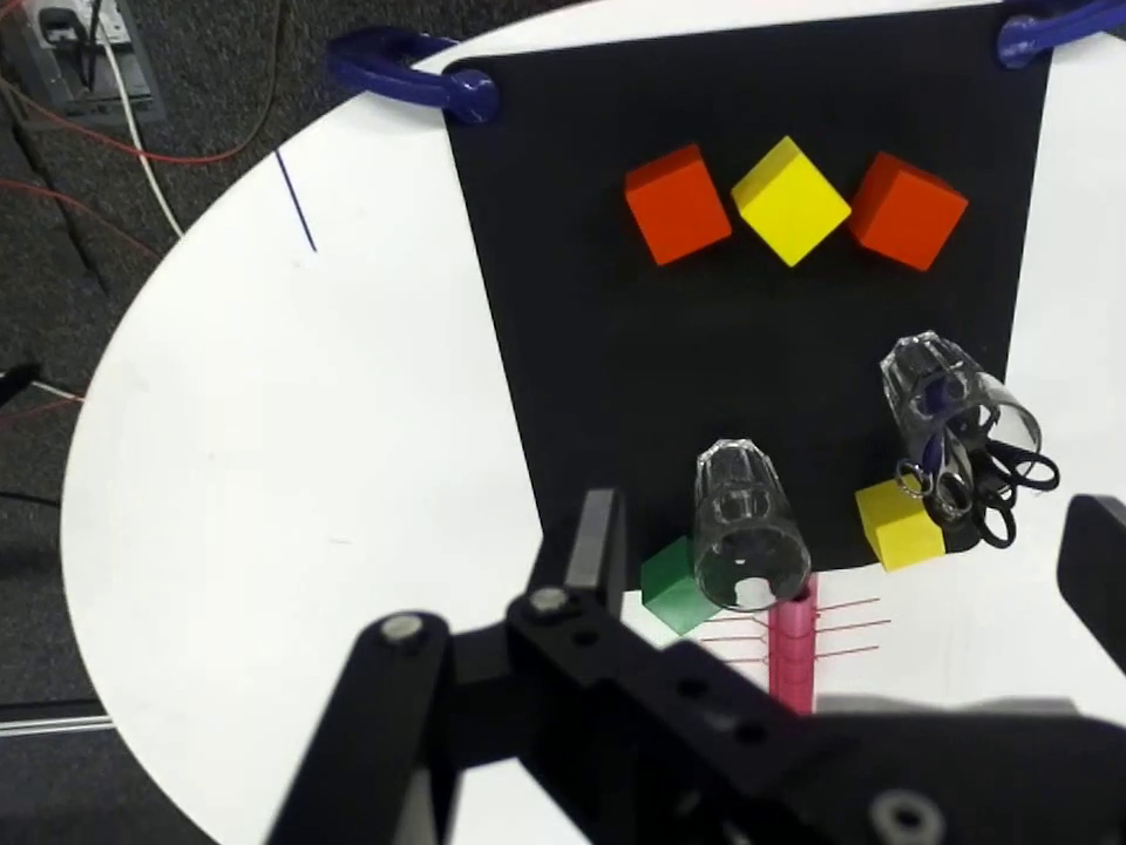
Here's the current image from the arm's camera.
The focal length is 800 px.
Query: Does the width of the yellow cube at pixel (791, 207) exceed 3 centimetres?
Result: Yep.
